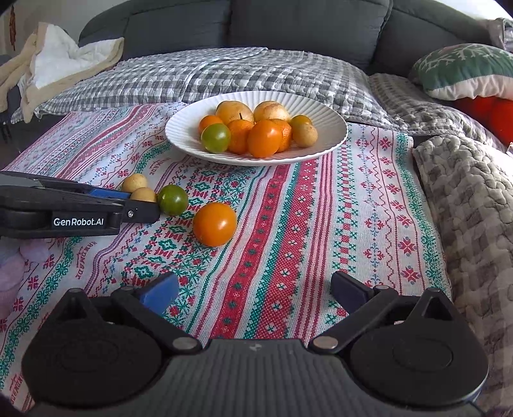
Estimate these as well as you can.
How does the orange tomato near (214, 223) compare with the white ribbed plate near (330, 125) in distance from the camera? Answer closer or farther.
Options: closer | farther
closer

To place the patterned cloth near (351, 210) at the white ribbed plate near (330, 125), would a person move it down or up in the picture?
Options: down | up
up

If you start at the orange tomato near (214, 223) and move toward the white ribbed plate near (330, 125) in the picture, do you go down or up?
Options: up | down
up

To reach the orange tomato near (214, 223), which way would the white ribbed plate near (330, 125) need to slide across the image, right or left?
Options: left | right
left

